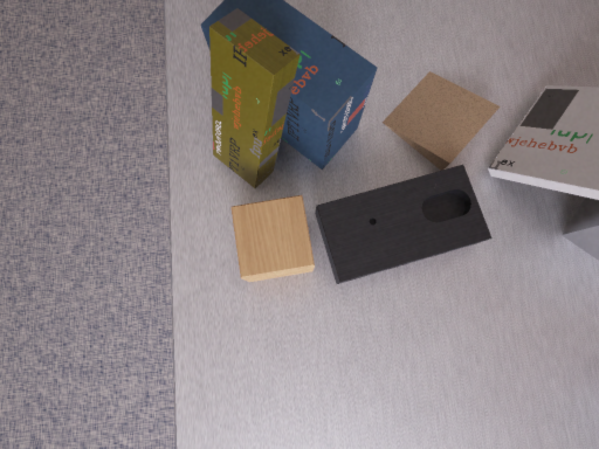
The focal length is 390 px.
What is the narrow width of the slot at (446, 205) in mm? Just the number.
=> 23
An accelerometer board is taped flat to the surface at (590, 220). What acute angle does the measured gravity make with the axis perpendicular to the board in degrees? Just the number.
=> 90
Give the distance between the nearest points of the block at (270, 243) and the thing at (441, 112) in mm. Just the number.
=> 114
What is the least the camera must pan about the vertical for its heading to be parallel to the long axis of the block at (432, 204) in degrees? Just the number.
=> 74
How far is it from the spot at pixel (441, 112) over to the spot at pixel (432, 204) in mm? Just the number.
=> 90
